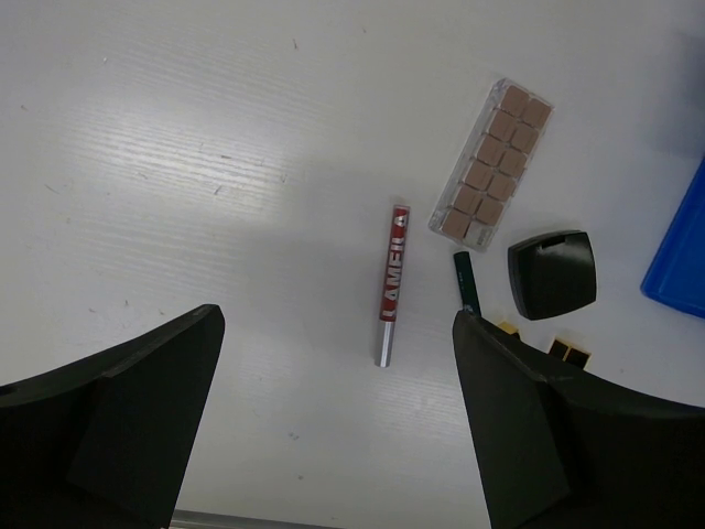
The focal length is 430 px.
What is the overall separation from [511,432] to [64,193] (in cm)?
33.8

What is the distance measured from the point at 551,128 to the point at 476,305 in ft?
0.514

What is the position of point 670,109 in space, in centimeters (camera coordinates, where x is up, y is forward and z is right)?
(13.4, 36.0, 26.7)

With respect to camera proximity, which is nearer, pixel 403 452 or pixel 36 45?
pixel 36 45

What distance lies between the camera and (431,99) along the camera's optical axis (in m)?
0.333

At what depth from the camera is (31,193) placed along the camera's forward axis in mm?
308

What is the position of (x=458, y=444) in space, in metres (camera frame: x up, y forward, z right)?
(-0.159, 0.390, 0.096)

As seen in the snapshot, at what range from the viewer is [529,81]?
1.116 feet

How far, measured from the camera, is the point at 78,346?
331 millimetres

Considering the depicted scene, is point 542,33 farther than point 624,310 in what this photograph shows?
No

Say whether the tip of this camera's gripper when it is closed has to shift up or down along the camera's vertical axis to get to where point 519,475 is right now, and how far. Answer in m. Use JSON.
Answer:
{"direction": "down", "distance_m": 0.028}

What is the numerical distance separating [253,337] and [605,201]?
31.7cm

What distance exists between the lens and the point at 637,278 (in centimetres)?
38.4

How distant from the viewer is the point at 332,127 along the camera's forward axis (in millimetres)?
327

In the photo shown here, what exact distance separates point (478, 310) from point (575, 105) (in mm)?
184

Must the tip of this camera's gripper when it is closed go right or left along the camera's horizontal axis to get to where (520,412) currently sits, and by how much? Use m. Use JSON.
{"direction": "right", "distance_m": 0.042}

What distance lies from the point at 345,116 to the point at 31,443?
0.993ft

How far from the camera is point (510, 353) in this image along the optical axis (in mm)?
102

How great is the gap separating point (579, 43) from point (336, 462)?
0.401m

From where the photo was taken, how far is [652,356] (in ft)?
1.314

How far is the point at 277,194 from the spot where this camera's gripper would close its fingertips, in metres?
0.202

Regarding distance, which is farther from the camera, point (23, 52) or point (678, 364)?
point (678, 364)

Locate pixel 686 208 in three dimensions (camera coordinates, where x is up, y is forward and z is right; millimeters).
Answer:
(52, 370, 289)

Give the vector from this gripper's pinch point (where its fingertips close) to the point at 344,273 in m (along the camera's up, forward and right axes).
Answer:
(0.012, 0.199, -0.001)

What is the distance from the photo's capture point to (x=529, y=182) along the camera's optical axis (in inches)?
13.97

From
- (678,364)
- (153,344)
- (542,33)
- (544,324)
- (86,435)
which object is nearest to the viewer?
(86,435)

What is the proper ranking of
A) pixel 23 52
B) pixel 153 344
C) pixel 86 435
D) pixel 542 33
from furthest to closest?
pixel 542 33, pixel 23 52, pixel 153 344, pixel 86 435
